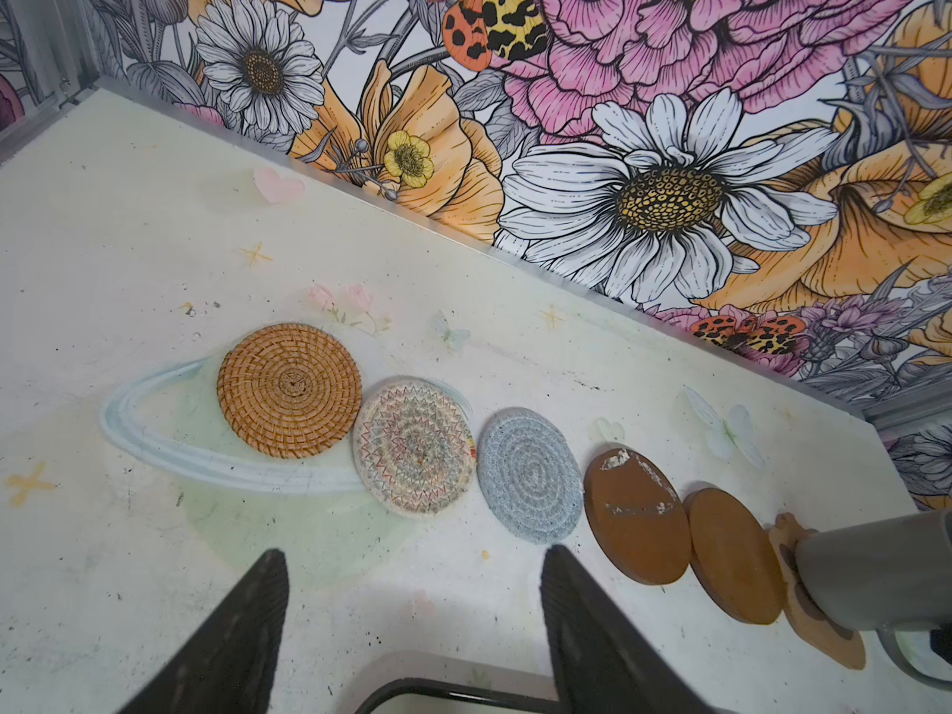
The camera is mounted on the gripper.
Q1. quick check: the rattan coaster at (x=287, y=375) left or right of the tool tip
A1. Left!

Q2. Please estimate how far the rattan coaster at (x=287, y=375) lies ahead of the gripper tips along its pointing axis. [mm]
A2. 213 mm or so.

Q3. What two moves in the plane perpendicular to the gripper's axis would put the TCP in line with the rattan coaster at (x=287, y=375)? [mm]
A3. You'd move 99 mm to the left and 75 mm down.

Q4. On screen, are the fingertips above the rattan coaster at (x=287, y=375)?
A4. No.

